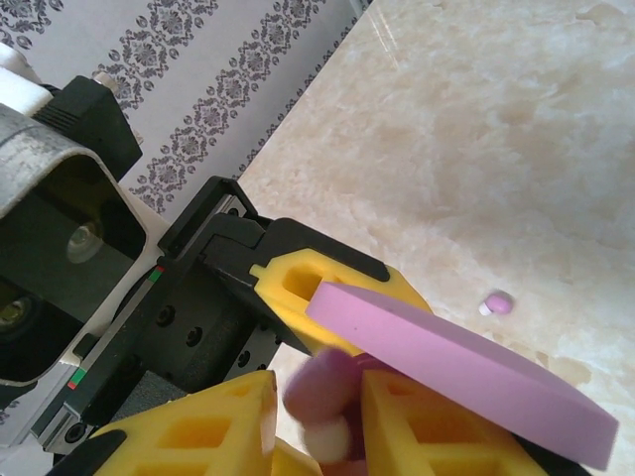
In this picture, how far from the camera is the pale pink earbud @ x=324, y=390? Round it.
Around 0.09 metres.

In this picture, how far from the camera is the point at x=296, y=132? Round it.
Around 0.62 metres.

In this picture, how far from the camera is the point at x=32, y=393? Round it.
Around 0.63 metres.

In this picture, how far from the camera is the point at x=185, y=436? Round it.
Around 0.07 metres.

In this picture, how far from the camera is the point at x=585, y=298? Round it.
Around 0.32 metres.

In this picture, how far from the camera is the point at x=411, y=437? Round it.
Around 0.06 metres.

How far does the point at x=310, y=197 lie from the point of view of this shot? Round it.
Around 0.54 metres.

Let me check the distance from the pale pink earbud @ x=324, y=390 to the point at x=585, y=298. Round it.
Around 0.32 metres.

